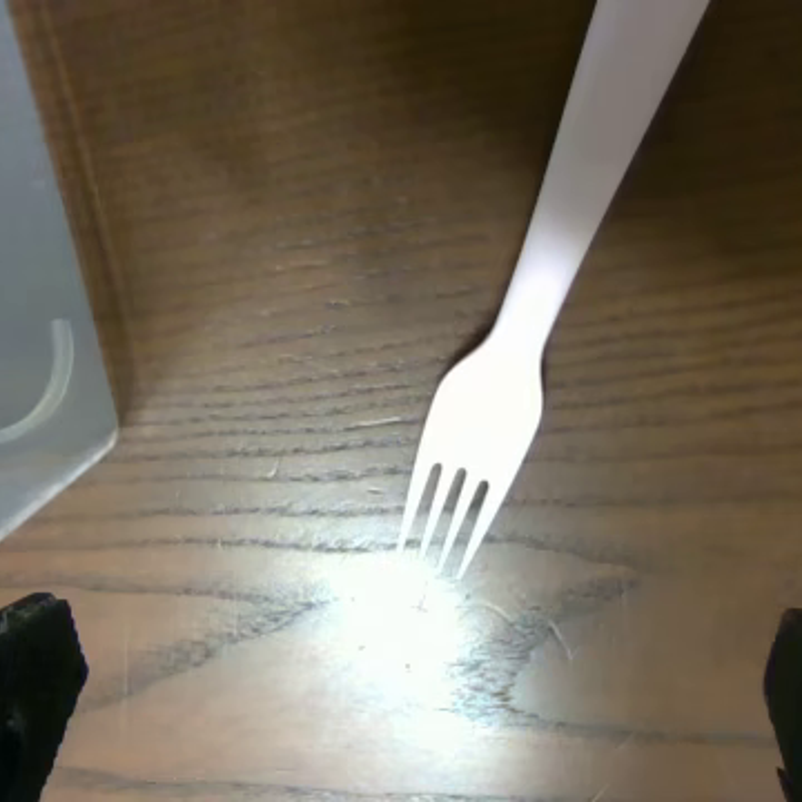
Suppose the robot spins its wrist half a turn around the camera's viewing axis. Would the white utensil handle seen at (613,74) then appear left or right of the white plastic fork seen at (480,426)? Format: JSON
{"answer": "left"}
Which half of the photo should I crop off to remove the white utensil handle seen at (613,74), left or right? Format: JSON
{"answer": "right"}
